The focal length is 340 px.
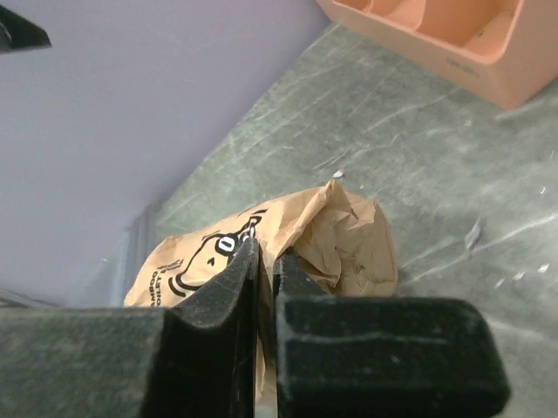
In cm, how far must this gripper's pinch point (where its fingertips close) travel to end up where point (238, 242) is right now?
2.2

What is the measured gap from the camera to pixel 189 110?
497mm

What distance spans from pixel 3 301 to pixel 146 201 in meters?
0.293

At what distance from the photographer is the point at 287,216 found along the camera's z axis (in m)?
0.149

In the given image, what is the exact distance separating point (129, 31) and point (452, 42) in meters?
0.370

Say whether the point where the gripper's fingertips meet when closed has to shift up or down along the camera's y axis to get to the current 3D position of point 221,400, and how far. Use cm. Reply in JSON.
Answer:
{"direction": "down", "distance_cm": 2.0}

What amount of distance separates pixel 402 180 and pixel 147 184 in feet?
1.407

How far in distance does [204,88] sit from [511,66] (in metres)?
0.392

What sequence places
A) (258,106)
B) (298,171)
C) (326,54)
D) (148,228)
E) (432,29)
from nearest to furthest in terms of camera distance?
(432,29) < (298,171) < (326,54) < (258,106) < (148,228)

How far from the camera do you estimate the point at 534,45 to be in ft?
0.603

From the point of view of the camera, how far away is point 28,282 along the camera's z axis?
0.591 metres

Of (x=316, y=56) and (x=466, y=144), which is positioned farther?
(x=316, y=56)

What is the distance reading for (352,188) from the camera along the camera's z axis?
272 mm

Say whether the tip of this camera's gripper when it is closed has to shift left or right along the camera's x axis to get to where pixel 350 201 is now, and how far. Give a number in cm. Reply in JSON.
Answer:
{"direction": "right", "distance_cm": 3.3}

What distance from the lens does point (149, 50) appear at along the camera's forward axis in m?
0.438

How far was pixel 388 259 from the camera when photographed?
165 mm

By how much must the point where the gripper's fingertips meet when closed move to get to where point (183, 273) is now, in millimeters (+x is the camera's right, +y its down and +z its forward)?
(-50, 19, 30)

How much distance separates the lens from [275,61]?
48.5 cm

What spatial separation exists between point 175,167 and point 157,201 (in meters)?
0.069

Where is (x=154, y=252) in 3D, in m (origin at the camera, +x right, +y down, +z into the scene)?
(-0.079, 0.027, 0.206)

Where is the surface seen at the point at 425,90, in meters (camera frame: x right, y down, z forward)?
(0.111, -0.092, 0.269)

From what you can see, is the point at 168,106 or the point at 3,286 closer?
the point at 168,106

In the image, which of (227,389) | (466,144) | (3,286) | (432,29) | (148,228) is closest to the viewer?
(227,389)

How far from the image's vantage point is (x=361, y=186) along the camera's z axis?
266 millimetres

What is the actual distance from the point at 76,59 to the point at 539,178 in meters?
0.492

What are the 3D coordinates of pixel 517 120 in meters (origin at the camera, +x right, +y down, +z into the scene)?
(0.140, -0.052, 0.205)
